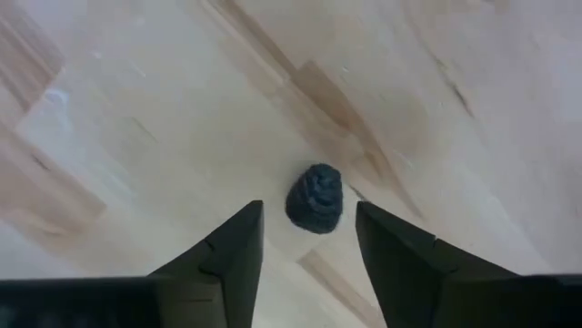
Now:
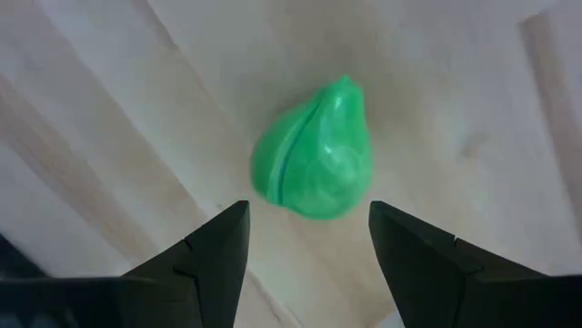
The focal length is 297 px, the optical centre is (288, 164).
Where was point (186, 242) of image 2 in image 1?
on the gripper
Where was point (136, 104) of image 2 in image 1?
out of view
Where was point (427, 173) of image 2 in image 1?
out of view
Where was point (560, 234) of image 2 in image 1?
out of view
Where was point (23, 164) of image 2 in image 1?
out of view
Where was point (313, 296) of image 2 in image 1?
out of view
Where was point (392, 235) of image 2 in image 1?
on the gripper
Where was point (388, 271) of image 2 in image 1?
on the gripper
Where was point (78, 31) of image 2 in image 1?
out of view
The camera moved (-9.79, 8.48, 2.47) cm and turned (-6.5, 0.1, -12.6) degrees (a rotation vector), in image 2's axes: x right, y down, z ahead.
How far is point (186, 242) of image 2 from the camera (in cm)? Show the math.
In image 1: it moves with the camera, so can't triangulate
Depth ≈ 7.2 cm
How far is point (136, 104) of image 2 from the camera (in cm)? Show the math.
In image 1: out of view, so can't triangulate
Depth ≈ 15.5 cm
